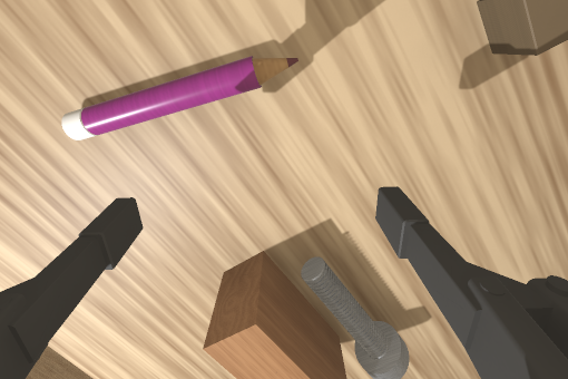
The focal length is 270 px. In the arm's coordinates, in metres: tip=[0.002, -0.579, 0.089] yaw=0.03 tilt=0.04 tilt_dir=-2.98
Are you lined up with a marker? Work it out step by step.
Marker: at (174, 96)
Spot straight below the gripper: (267, 149)
Offset right in the image ≈ -0.048 m
Offset up in the image ≈ 0.039 m
Image right, in the arm's axes = (cos(yaw), sin(yaw)) = (cos(0.03), sin(0.03)) = (1.000, 0.030)
Image up, in the arm's axes = (-sin(yaw), cos(yaw)) = (-0.030, 1.000)
Move = offset right × image right + offset up × image up = -0.048 × (1.000, 0.030) + 0.039 × (-0.030, 1.000) = (-0.049, 0.038) m
Goal = tip + move = (0.002, -0.579) + (-0.049, 0.038) = (-0.047, -0.541) m
Length of the move = √((-0.049)² + 0.038²) = 0.062 m
Lined up (within 0.02 m)? 0.062 ≥ 0.02, so no
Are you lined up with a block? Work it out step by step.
Block: at (280, 347)
Spot straight below the gripper: (267, 149)
Offset right in the image ≈ 0.006 m
Offset up in the image ≈ -0.103 m
Image right, in the arm's axes = (cos(yaw), sin(yaw)) = (cos(0.03), sin(0.03)) = (1.000, 0.030)
Image up, in the arm's axes = (-sin(yaw), cos(yaw)) = (-0.030, 1.000)
Move = offset right × image right + offset up × image up = 0.006 × (1.000, 0.030) + (-0.103) × (-0.030, 1.000) = (0.009, -0.103) m
Goal = tip + move = (0.002, -0.579) + (0.009, -0.103) = (0.011, -0.682) m
Length of the move = √(0.009² + (-0.103)²) = 0.103 m
Lined up (within 0.02 m)? 0.103 ≥ 0.02, so no
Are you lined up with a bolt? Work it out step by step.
Bolt: at (378, 347)
Spot straight below the gripper: (267, 149)
Offset right in the image ≈ 0.077 m
Offset up in the image ≈ -0.149 m
Image right, in the arm's axes = (cos(yaw), sin(yaw)) = (cos(0.03), sin(0.03)) = (1.000, 0.030)
Image up, in the arm's axes = (-sin(yaw), cos(yaw)) = (-0.030, 1.000)
Move = offset right × image right + offset up × image up = 0.077 × (1.000, 0.030) + (-0.149) × (-0.030, 1.000) = (0.081, -0.147) m
Goal = tip + move = (0.002, -0.579) + (0.081, -0.147) = (0.083, -0.726) m
Length of the move = √(0.081² + (-0.147)²) = 0.168 m
Lined up (within 0.02 m)? 0.168 ≥ 0.02, so no
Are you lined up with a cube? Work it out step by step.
Cube: at (537, 8)
Spot straight below the gripper: (267, 149)
Offset right in the image ≈ 0.122 m
Offset up in the image ≈ 0.072 m
Image right, in the arm's axes = (cos(yaw), sin(yaw)) = (cos(0.03), sin(0.03)) = (1.000, 0.030)
Image up, in the arm's axes = (-sin(yaw), cos(yaw)) = (-0.030, 1.000)
Move = offset right × image right + offset up × image up = 0.122 × (1.000, 0.030) + 0.072 × (-0.030, 1.000) = (0.120, 0.076) m
Goal = tip + move = (0.002, -0.579) + (0.120, 0.076) = (0.122, -0.503) m
Length of the move = √(0.120² + 0.076²) = 0.142 m
Lined up (within 0.02 m)? 0.142 ≥ 0.02, so no
